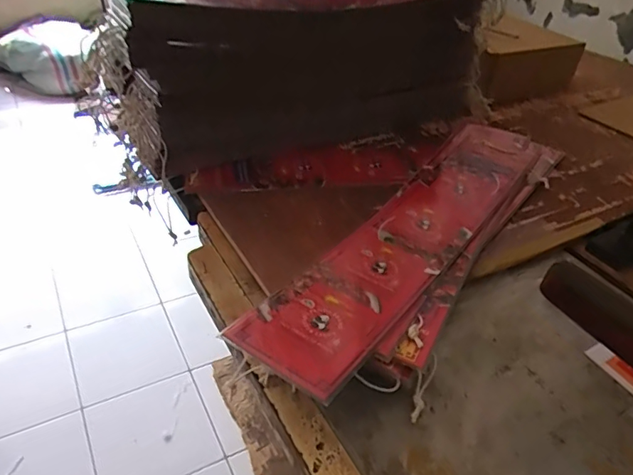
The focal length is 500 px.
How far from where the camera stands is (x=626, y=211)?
0.714 m

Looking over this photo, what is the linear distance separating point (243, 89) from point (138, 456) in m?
1.027

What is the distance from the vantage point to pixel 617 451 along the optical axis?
42.5 centimetres

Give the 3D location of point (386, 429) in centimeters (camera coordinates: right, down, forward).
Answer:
(5.8, 16.0, 41.3)

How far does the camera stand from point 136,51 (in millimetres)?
596

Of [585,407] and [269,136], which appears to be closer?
[585,407]

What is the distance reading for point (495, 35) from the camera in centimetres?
96.5

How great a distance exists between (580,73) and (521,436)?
1030mm

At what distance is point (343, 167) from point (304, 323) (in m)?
0.356

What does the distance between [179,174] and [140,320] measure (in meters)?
1.143

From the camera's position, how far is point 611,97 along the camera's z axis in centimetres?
109.2

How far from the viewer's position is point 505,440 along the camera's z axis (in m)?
0.420

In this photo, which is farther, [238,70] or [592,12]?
[592,12]

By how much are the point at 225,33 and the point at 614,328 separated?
57.3 cm

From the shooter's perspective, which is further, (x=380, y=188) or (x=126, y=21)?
(x=380, y=188)

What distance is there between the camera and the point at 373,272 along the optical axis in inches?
19.83

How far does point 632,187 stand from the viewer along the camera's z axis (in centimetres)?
77.1

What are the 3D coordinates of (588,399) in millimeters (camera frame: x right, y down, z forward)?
(252, 150, 462)

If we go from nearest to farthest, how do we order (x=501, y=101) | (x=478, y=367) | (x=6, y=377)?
(x=478, y=367) < (x=501, y=101) < (x=6, y=377)

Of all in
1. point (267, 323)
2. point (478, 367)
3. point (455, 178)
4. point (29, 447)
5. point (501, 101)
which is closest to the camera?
point (267, 323)

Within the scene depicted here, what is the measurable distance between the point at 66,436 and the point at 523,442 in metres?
1.283

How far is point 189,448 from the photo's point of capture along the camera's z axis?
52.31 inches

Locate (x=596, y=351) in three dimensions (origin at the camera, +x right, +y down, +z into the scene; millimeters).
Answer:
(287, 117, 511)
